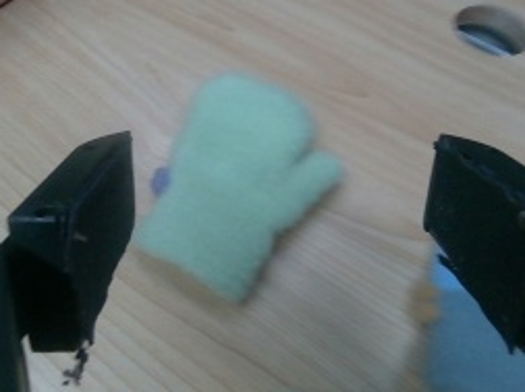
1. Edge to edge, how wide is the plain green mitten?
Approx. 7.1 cm
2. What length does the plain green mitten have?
Approx. 10.3 cm
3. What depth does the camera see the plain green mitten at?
Approx. 21.7 cm
